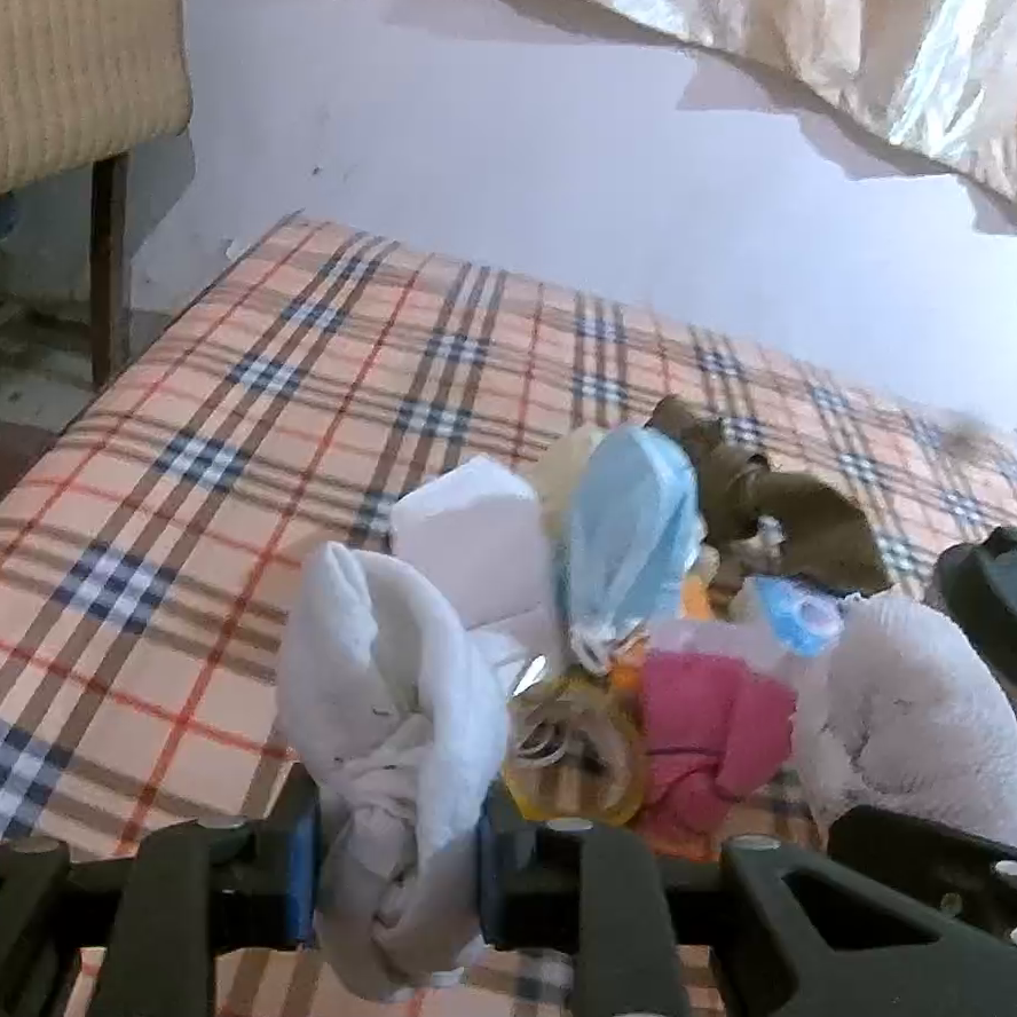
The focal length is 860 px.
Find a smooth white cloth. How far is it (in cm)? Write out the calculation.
Pixel: (386, 694)
Endpoints: (315, 778), (506, 744)
Size in the image = sqrt((506 - 315)^2 + (778 - 744)^2) = 194 px
Actual size: about 3.0 cm
Depth = focal length * actual size / size in the image = 860 * 3.0 / 194 = 13.3 cm
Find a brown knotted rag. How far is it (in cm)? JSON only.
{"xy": [832, 549], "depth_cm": 38.8}
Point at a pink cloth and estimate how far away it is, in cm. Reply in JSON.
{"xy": [717, 719], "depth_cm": 28.7}
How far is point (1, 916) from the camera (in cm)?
7.6
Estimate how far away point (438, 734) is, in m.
0.127
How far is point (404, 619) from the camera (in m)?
0.140
